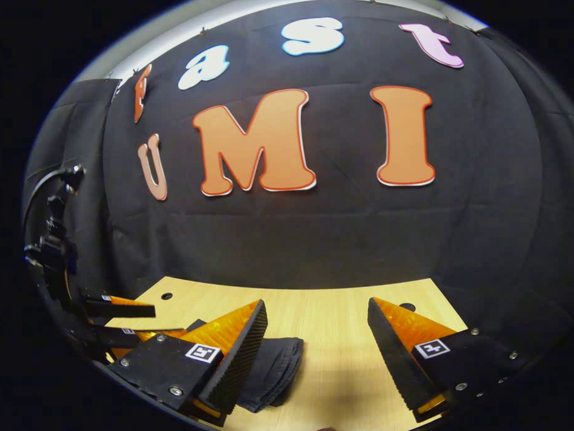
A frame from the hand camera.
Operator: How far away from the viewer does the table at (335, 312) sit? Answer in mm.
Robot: Around 515 millimeters
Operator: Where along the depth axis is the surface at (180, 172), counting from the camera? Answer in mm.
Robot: Around 583 millimeters
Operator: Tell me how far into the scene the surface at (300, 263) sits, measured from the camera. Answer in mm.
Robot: Around 617 millimeters
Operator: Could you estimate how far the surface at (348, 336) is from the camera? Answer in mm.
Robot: Around 404 millimeters
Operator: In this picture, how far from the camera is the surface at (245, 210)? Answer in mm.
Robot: Around 578 millimeters
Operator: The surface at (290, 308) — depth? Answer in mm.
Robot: Around 560 millimeters
